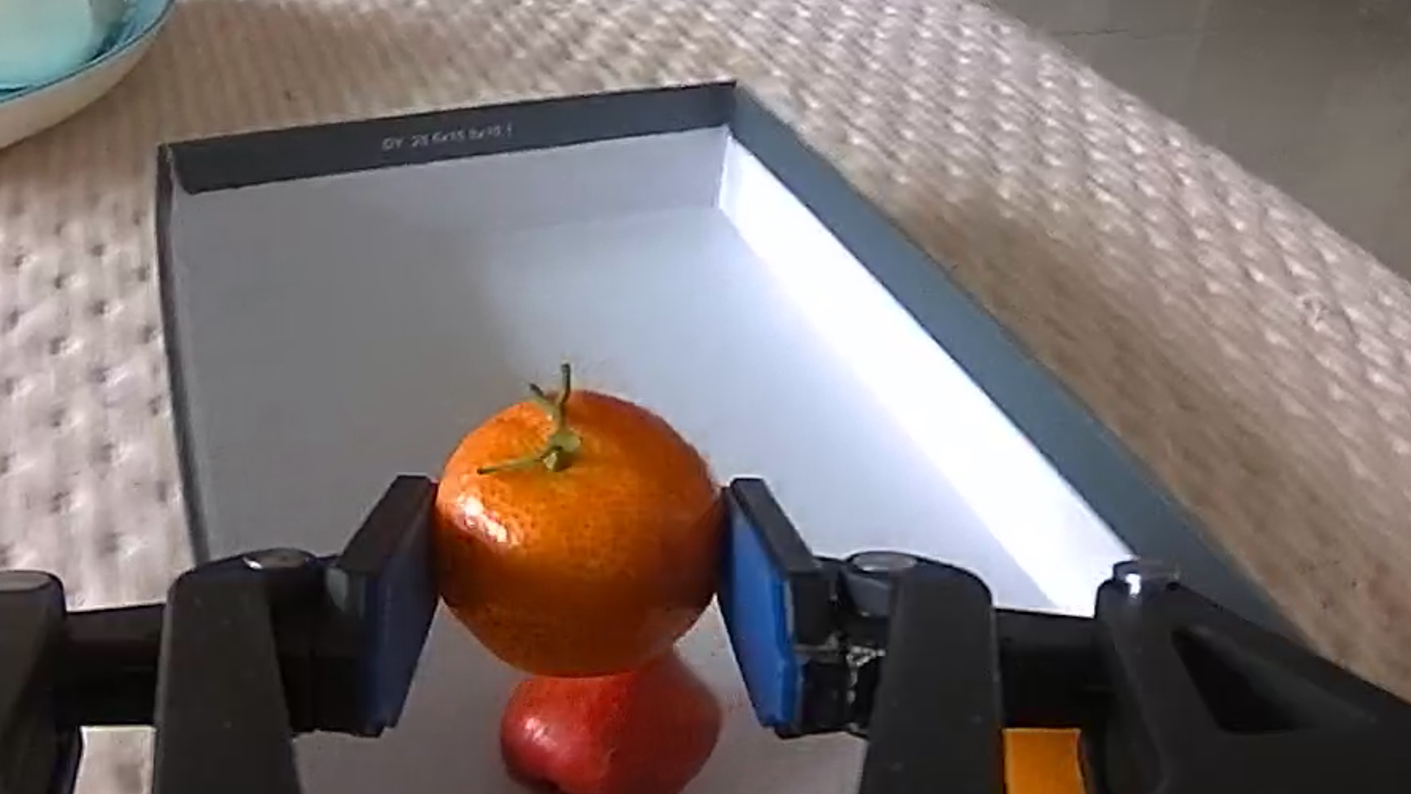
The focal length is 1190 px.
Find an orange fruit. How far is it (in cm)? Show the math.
Location: (580, 520)
Endpoints: (472, 430), (678, 636)
Size in pixels = sqrt((678 - 472)^2 + (636 - 430)^2) = 291 px
Real size ≈ 3.6 cm
Distance from the camera = focal length * real size / size in pixels = 1190 * 3.6 / 291 = 14.7 cm
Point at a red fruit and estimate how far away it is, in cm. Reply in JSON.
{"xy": [615, 748], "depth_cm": 17.4}
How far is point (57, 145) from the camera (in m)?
0.383
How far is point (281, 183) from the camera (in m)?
0.320
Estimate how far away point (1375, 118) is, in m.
1.883
